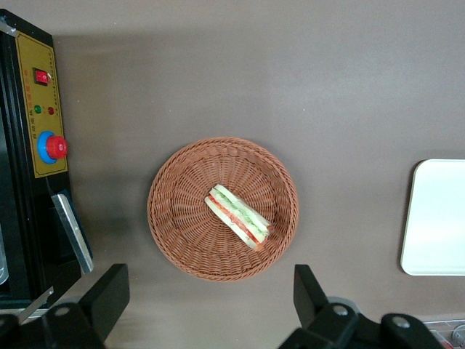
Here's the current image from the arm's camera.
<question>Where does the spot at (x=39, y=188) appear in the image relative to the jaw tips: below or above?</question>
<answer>Above</answer>
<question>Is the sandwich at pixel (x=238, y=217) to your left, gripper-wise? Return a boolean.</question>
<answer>False</answer>
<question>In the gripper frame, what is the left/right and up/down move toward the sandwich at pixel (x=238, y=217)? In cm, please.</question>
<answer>2.2 centimeters right; 7.5 centimeters down</answer>
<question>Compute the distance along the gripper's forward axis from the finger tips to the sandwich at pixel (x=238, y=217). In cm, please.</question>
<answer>34.0 centimeters</answer>
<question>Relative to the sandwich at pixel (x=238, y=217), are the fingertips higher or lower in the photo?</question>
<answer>Lower</answer>
